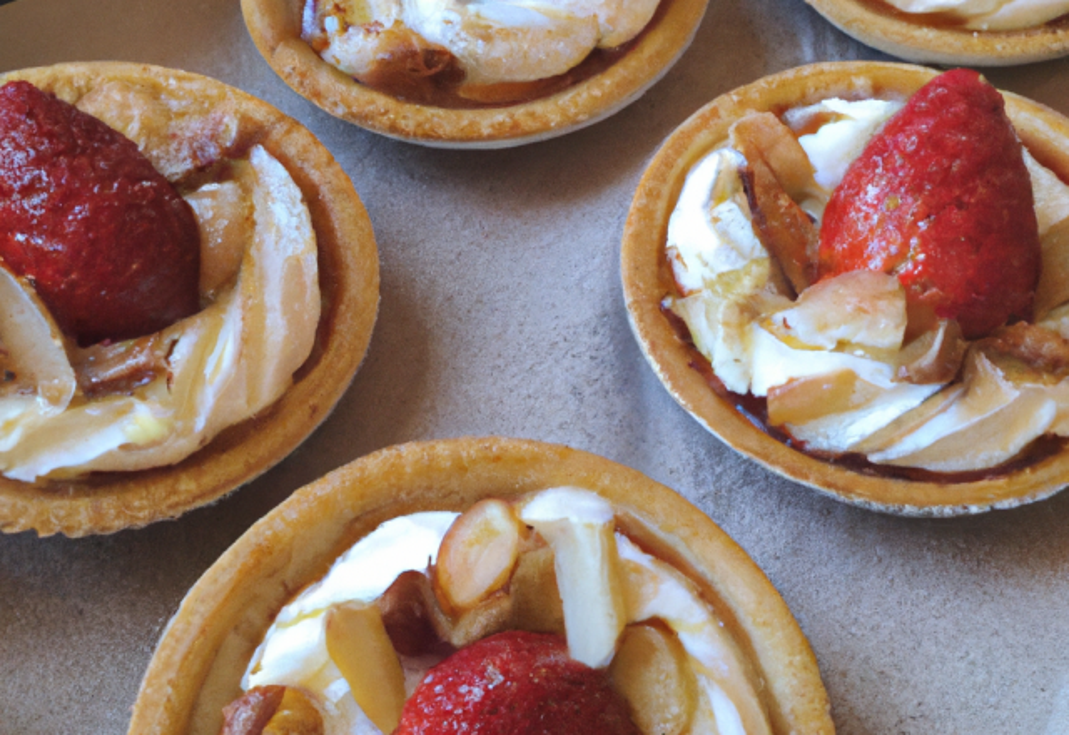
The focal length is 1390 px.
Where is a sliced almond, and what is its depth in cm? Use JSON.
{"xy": [583, 568], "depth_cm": 16.0}
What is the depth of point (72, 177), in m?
0.178
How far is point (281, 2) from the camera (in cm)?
22.3
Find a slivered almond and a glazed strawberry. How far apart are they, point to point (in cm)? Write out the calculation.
Slivered almond: pixel (476, 555), depth ≈ 16.3 cm
Glazed strawberry: pixel (941, 209), depth ≈ 18.1 cm
Gap in the image plane ≈ 7.3 cm
Depth gap = 18.1 − 16.3 = 1.8 cm
Total distance = √(gap in the image plane² + depth gap²) = √(7.3² + 1.8²) = 7.5 cm
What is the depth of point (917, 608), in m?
0.197
